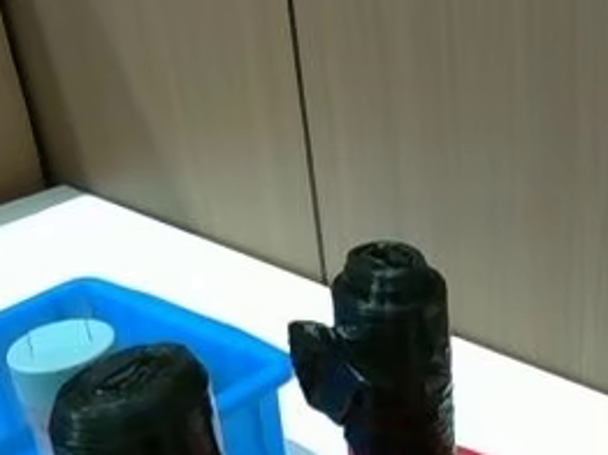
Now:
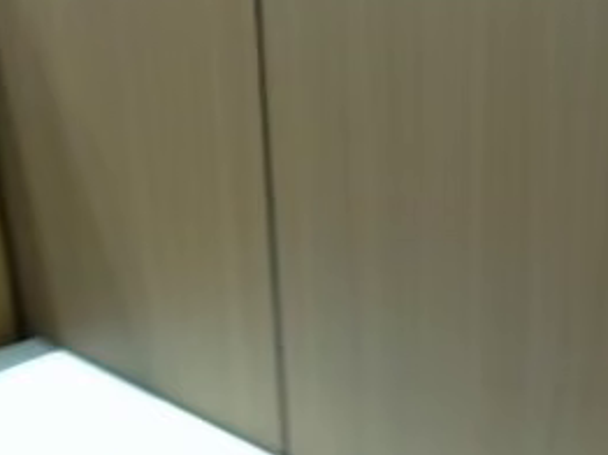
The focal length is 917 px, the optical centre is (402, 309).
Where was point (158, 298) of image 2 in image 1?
[182, 124]
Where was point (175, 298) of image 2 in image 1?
[198, 121]
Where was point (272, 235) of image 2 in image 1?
[296, 34]
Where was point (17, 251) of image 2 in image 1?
[36, 94]
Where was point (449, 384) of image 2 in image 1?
[493, 177]
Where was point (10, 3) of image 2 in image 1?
out of view
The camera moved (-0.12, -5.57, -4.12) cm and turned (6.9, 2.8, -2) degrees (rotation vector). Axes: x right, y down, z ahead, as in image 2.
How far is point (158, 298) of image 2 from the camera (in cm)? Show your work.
In image 1: (182, 124)
Lens distortion: small
With the camera's turn undone = (182, 124) rotated by (-6.9, -2.8, 2) degrees = (143, 227)
Disparity in y = 227 - 298 = -71 px
Pixels from centre = 227 - 309 = -82 px
Depth = (focal length * move down - pixels from centre * move ahead) / disparity = (917 * (-5.57) - (-82) * (-4.12)) / (-71) = (-5107.69 - 337.84) / (-71) = -5445.53 / (-71) = 76.7 cm
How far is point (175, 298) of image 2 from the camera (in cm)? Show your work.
In image 1: (198, 121)
Lens distortion: small
With the camera's turn undone = (198, 121) rotated by (-6.9, -2.8, 2) degrees = (159, 225)
Disparity in y = 225 - 298 = -73 px
Pixels from centre = 225 - 309 = -84 px
Depth = (focal length * move down - pixels from centre * move ahead) / disparity = (917 * (-5.57) - (-84) * (-4.12)) / (-73) = (-5107.69 - 346.08) / (-73) = -5453.77 / (-73) = 74.7 cm
